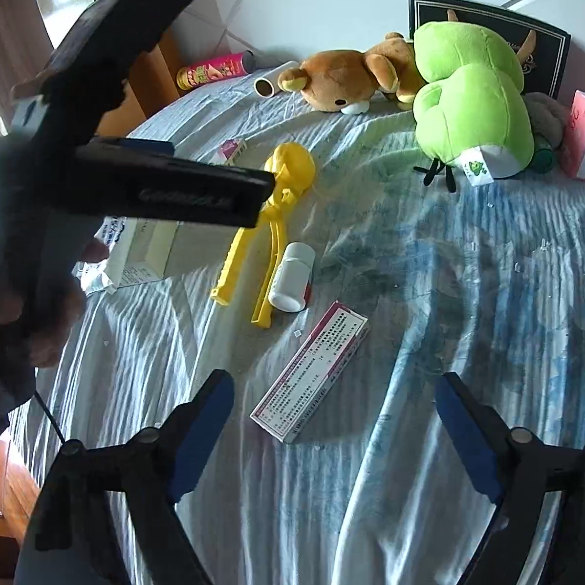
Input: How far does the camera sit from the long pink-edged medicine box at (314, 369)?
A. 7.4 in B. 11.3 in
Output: A. 7.4 in
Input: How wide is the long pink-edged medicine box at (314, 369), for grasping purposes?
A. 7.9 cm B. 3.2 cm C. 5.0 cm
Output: B. 3.2 cm
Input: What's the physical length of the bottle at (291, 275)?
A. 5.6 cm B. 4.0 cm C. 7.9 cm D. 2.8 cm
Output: A. 5.6 cm
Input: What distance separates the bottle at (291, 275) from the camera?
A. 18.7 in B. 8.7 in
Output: B. 8.7 in
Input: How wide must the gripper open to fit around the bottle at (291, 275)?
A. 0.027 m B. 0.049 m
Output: A. 0.027 m
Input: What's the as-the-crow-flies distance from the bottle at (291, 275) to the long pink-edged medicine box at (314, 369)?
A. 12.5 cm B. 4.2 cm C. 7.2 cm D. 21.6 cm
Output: C. 7.2 cm
